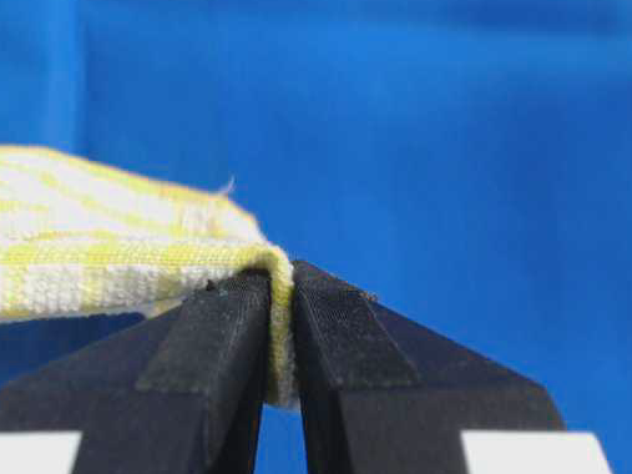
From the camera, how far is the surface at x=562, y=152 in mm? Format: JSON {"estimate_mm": 289}
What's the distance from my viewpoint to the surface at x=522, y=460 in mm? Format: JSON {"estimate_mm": 69}
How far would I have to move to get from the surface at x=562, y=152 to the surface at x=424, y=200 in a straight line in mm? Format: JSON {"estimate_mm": 59}
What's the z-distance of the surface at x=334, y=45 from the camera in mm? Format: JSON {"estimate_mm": 278}
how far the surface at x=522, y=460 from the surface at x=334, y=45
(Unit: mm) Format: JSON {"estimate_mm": 226}
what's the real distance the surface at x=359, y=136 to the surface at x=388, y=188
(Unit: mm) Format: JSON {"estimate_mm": 20}
